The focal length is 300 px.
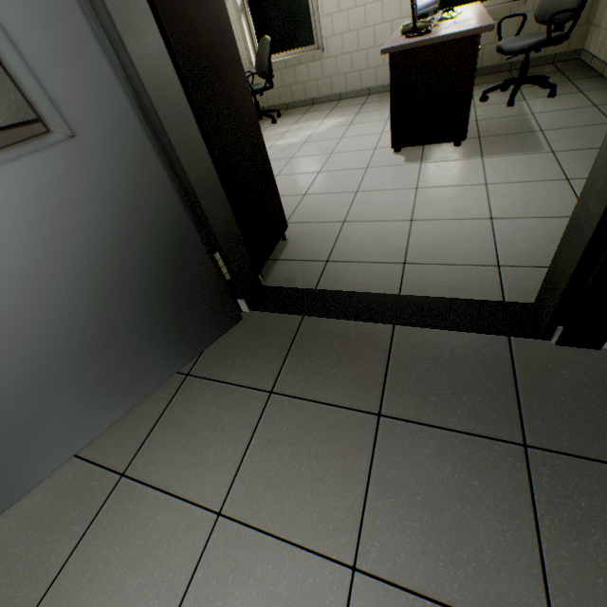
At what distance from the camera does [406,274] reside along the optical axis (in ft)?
5.93

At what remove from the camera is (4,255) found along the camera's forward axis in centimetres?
96

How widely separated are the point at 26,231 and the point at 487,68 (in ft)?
19.3

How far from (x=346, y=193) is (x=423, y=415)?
2078 mm

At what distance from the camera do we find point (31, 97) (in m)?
0.87

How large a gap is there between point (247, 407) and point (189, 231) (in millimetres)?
839

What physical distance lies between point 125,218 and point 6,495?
1234mm

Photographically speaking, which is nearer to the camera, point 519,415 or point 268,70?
point 519,415

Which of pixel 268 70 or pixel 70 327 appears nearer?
pixel 70 327

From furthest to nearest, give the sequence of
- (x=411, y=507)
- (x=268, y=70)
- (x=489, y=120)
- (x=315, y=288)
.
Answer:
1. (x=268, y=70)
2. (x=489, y=120)
3. (x=315, y=288)
4. (x=411, y=507)

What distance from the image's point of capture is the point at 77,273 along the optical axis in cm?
112

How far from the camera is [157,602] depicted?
3.18ft

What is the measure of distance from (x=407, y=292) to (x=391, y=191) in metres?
1.26

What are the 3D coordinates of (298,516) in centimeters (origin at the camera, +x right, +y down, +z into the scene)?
(-2, 74, 106)

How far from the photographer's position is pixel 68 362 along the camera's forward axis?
1.21 meters

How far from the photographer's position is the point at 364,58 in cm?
479

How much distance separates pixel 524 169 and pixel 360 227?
1.38m

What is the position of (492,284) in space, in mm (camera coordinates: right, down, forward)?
(1006, -103, 1613)

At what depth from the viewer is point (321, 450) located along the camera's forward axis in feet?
3.92

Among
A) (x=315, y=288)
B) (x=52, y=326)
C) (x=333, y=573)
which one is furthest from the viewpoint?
(x=315, y=288)

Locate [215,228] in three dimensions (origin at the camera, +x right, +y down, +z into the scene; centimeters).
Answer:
(-44, -37, 150)

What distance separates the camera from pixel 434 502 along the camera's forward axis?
3.29 ft

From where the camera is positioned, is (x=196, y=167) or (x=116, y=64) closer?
(x=116, y=64)
